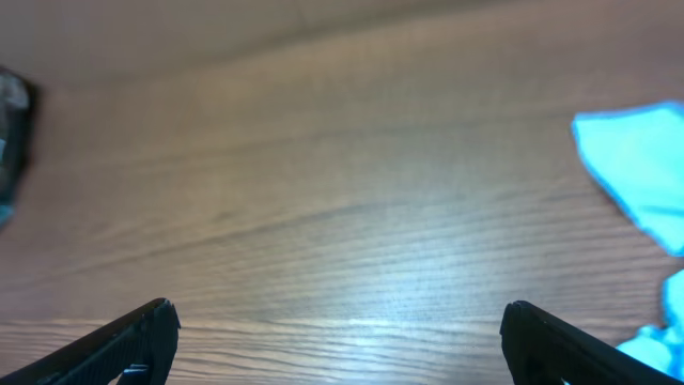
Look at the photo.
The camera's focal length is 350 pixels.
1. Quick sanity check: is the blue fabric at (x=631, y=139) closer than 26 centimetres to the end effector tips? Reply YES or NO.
NO
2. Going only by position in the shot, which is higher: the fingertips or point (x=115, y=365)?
the fingertips
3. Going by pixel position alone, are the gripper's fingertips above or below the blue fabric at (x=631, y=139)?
below
